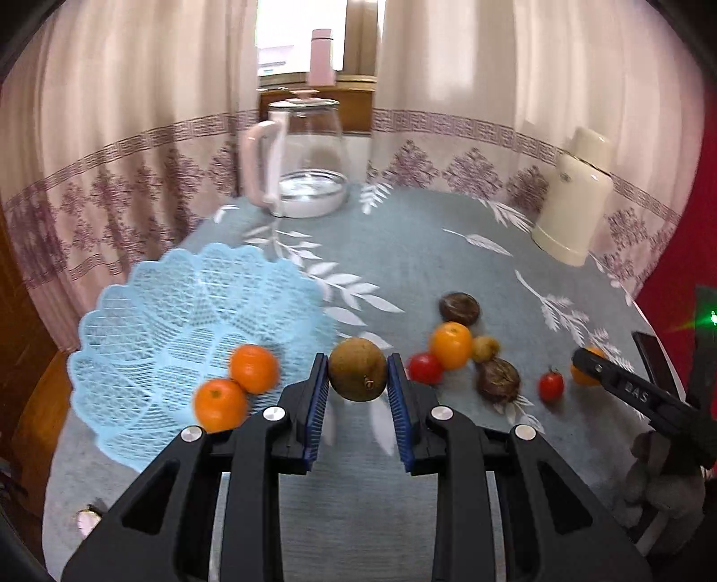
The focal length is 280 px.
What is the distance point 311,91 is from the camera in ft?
1.116

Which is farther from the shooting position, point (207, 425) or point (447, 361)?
point (447, 361)

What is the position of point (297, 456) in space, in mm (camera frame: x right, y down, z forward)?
(-15, 43, 63)

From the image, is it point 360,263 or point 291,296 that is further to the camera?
point 360,263

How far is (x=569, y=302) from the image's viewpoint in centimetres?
29.4

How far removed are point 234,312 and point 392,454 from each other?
0.186 m

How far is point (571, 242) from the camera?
1.192 feet

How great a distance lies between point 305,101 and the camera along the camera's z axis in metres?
0.339

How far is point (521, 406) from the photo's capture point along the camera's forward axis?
0.191 m

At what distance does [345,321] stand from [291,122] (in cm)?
29.7

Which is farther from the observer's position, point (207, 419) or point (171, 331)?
point (171, 331)

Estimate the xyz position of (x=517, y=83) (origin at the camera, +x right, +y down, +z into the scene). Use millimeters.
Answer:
(351, -458, 388)

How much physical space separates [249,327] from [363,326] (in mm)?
105

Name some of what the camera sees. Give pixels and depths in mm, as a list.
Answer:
- basket (148, 313): 206 mm
- counter (403, 250): 355 mm
- brown round fruit (358, 375): 109 mm

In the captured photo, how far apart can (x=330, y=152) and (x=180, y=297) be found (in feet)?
1.061

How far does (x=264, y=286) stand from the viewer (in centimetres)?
24.5

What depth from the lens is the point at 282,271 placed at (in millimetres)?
238

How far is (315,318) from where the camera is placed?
0.208 meters
